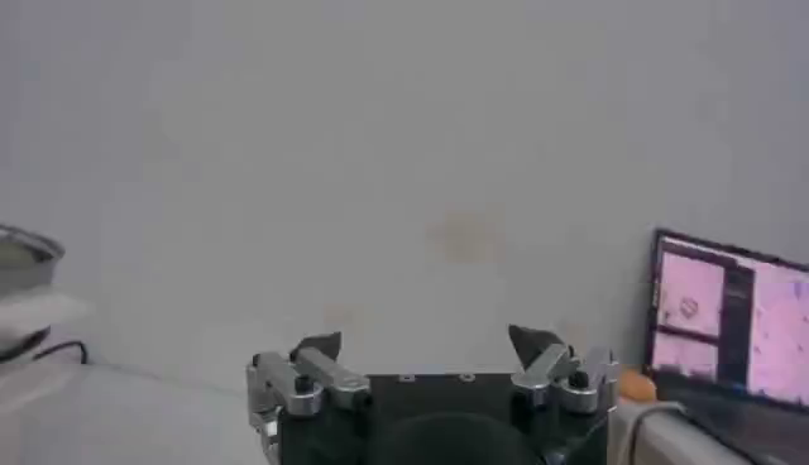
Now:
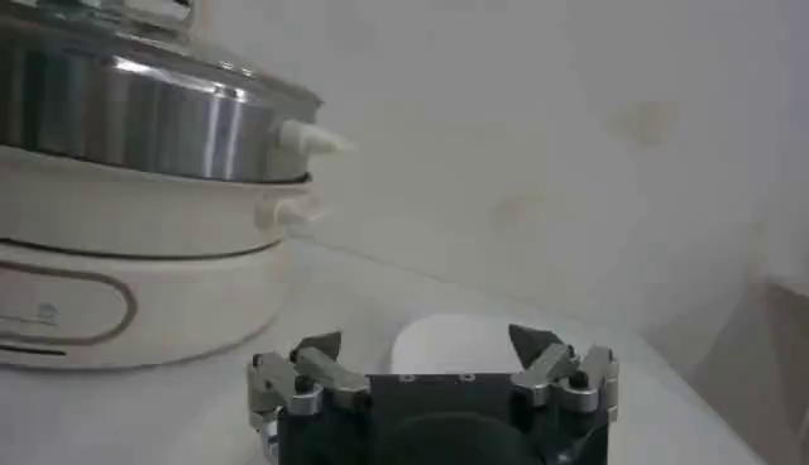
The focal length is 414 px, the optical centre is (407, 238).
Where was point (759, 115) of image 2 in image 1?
[552, 229]
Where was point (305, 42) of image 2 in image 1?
[113, 155]
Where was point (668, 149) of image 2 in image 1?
[480, 261]
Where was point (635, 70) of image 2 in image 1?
[444, 189]
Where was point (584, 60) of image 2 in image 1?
[397, 179]
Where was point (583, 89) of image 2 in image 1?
[398, 206]
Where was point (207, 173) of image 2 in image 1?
out of view
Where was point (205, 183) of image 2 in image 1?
out of view
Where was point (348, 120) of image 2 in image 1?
[162, 236]
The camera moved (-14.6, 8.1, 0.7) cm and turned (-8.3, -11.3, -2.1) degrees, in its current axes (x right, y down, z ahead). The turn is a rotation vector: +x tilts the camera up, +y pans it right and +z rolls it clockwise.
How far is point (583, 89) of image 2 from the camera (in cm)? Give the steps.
Same point in image 1: (398, 206)
Lens distortion: small
With the camera's turn undone = (398, 206) rotated by (8.3, 11.3, 2.1) degrees = (484, 145)
Shift in x = 484 − 583 = -99 px
Pixels from centre = 484 − 407 = 77 px
Depth = (focal length × move right − pixels from centre × move ahead) ÷ shift = (414 × (-14.6) − 77 × 0.7) ÷ (-99) = (-6044.4 − 53.9) ÷ (-99) = -6098.3 ÷ (-99) = 61.6 cm
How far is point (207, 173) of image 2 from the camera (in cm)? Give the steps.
Same point in image 1: out of view, so can't triangulate
Depth ≈ 27.5 cm
